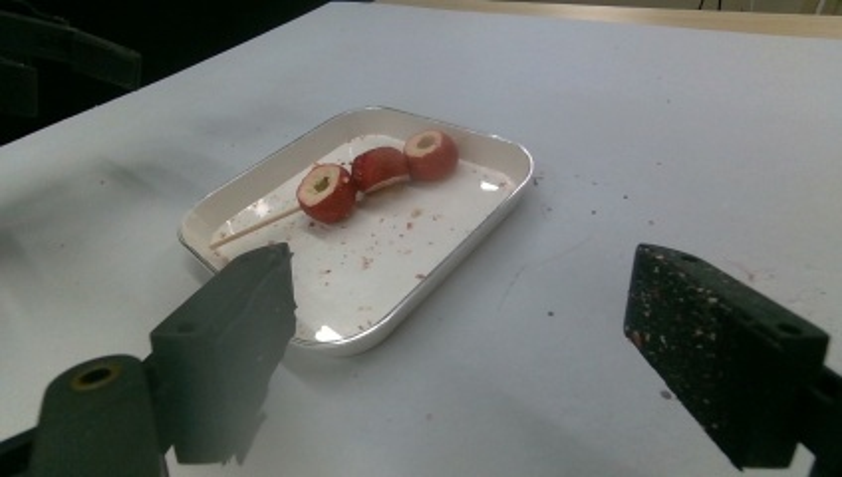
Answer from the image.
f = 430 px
Q1. Quick one: the fruit seen at x=326, y=193 narrower than 1.3 cm? True or false?
A1. False

Q2. Would moving the thin wooden skewer seen at x=290, y=211 left or right bring it to the horizontal centre of the image?
A2. Right

